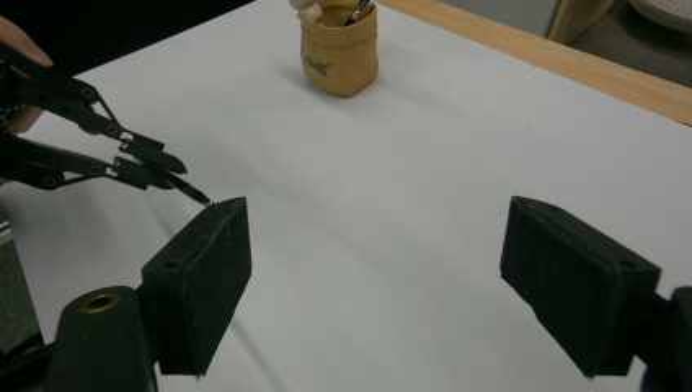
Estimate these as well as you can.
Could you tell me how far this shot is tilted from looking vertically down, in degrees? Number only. 39
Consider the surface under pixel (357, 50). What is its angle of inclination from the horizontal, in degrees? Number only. 90
